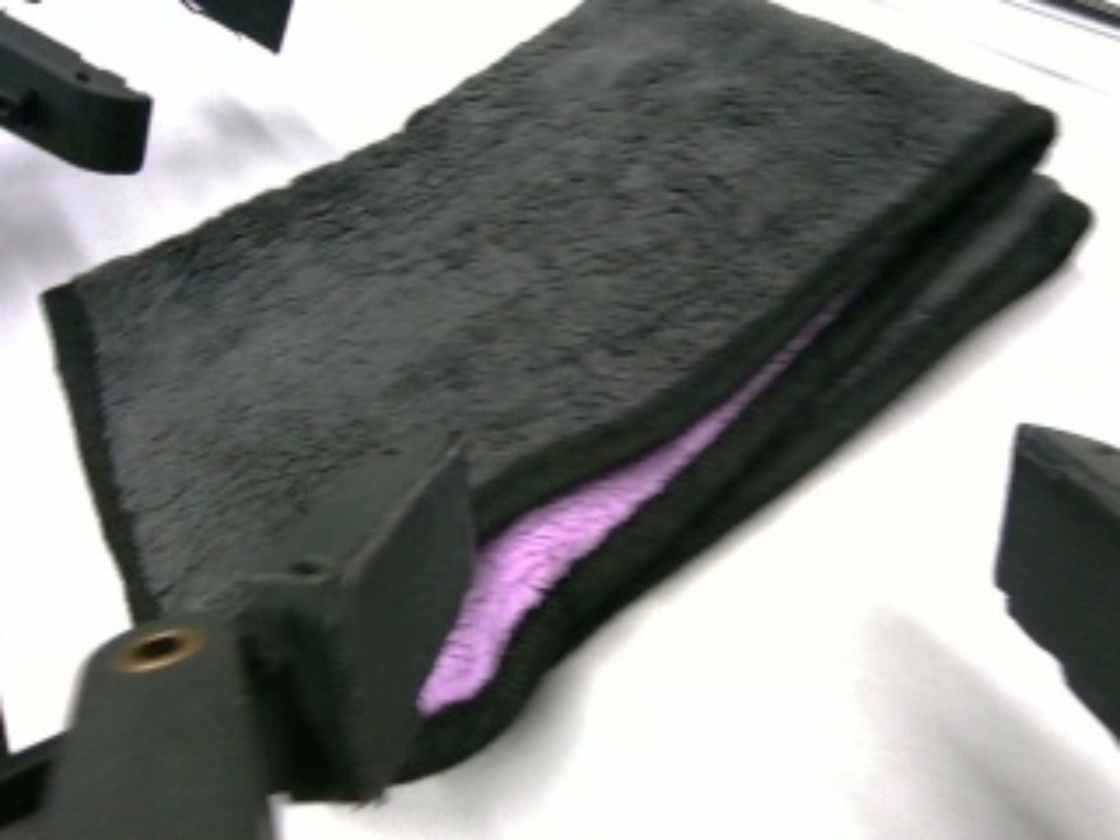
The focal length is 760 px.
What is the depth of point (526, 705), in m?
0.13
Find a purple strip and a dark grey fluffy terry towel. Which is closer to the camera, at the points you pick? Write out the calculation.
Purple strip: at (561, 530), depth ~ 13.1 cm
Dark grey fluffy terry towel: at (712, 211), depth ~ 16.5 cm
Comparison: 13.1 < 16.5
Closer: purple strip
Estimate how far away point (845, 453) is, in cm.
15.0
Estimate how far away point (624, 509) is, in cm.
13.4
